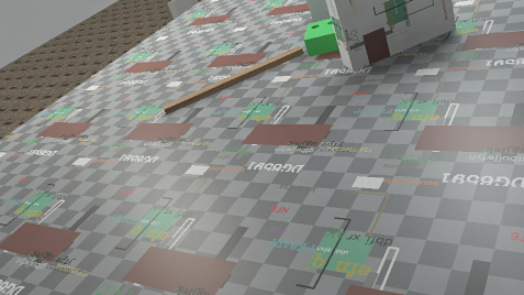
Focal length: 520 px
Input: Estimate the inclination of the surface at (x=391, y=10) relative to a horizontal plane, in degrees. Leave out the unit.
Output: 90
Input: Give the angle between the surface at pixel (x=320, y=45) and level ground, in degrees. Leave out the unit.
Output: 90
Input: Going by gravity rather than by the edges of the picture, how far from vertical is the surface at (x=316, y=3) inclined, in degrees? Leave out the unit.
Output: 1
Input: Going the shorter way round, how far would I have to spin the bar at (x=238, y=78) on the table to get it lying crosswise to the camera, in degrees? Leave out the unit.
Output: 19
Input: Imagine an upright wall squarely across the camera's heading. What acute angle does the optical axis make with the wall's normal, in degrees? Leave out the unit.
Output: 30
